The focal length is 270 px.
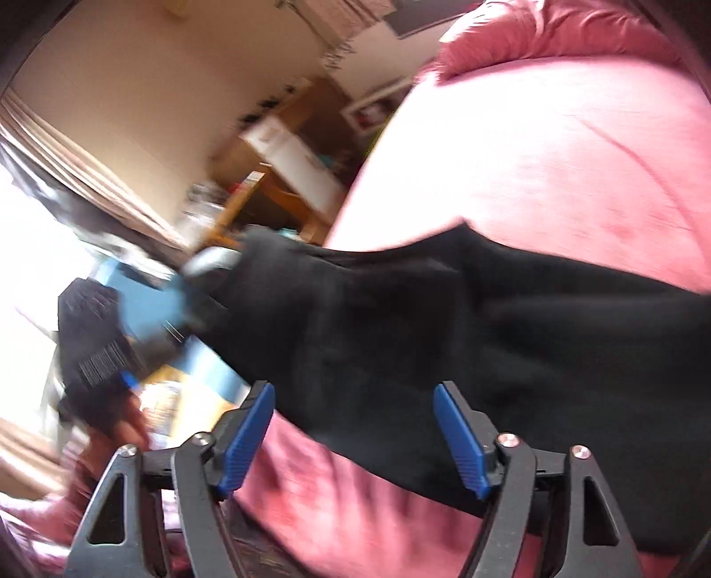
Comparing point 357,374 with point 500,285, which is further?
point 357,374

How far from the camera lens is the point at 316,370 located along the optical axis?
0.229m

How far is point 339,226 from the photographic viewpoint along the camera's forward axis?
505 mm

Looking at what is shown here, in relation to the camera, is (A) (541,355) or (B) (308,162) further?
(B) (308,162)

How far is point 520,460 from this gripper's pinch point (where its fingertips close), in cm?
8.5

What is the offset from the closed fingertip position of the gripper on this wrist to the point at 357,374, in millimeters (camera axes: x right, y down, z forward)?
(2, 17, 88)

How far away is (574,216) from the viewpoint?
0.653ft

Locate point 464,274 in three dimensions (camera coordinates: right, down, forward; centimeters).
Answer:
(8.5, -2.5, 19.7)

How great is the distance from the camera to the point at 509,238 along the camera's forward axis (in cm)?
24.3

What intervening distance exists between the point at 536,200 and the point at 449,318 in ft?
0.637

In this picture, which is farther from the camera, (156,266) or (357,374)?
(156,266)

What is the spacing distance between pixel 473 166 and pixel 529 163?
92 mm

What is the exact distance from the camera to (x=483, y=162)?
1.102ft

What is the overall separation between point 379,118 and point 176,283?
4.953 feet

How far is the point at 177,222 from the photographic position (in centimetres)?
124.3

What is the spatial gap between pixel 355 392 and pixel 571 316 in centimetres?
16.8

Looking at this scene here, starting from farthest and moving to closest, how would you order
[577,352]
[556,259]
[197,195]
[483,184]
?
[197,195] > [483,184] > [556,259] > [577,352]

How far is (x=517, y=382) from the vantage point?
0.460 feet

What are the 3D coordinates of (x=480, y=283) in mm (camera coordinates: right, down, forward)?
(94, -17, 186)

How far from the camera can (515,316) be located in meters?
0.158

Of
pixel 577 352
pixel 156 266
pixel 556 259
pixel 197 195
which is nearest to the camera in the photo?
pixel 577 352

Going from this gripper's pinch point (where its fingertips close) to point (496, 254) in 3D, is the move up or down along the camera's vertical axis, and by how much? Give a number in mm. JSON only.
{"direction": "up", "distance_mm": 76}

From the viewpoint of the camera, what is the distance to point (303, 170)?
4.610 ft

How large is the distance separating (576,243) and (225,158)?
163.6 cm

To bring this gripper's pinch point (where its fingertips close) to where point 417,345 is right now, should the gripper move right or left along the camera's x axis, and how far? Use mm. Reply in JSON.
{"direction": "right", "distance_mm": 47}

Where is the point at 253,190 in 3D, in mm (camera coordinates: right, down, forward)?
(-517, -609, 1275)

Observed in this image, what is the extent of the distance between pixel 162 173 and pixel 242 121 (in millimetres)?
701
